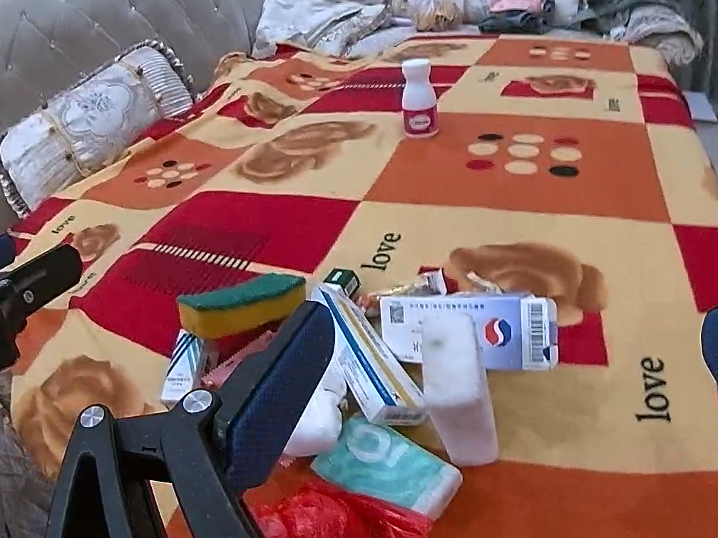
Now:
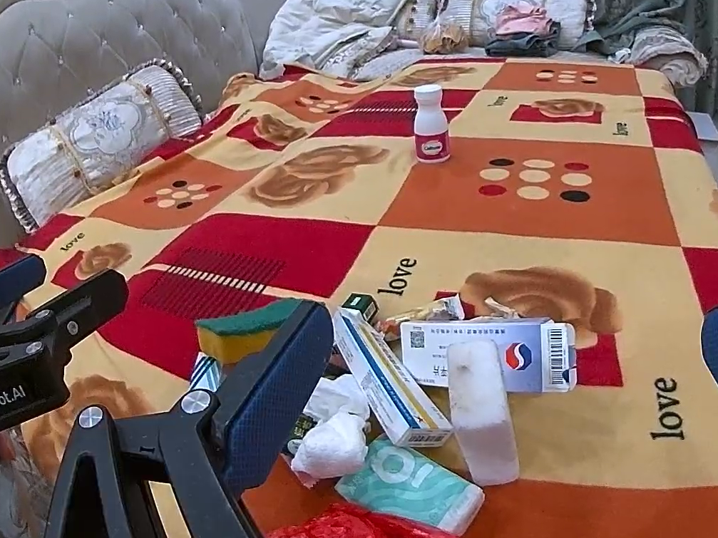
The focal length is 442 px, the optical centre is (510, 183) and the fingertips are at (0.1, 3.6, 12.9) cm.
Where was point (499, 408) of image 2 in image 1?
[475, 386]
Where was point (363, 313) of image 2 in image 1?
[345, 288]
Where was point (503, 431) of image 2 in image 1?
[481, 410]
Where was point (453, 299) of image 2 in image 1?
[435, 274]
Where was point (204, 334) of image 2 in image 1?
[184, 310]
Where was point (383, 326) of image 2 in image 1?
[365, 301]
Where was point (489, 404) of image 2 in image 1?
[464, 382]
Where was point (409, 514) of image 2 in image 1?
[383, 494]
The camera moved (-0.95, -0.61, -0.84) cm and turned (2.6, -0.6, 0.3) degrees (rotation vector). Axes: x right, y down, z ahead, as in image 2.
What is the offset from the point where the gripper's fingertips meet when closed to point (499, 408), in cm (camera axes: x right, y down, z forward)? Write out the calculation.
Same point in image 1: (475, 386)
Lens distortion: too large to triangulate
Depth by eye ≈ 18.9 cm
Right of the camera ≈ -0.5 cm
Down from the camera ≈ 10.6 cm
Offset = (right, down, depth) - fingertips = (-0.5, 10.6, 18.9) - (0.1, 3.6, 12.9) = (-0.6, 7.0, 6.0) cm
Between the fingers? no
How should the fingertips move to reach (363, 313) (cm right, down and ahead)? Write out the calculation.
Same point in image 1: (345, 288)
Lens distortion: too large to triangulate
Depth by eye ≈ 33.5 cm
Right of the camera ≈ -11.9 cm
Down from the camera ≈ 10.6 cm
Offset = (right, down, depth) - fingertips = (-11.9, 10.6, 33.5) - (0.1, 3.6, 12.9) = (-12.0, 7.0, 20.6) cm
Between the fingers? no
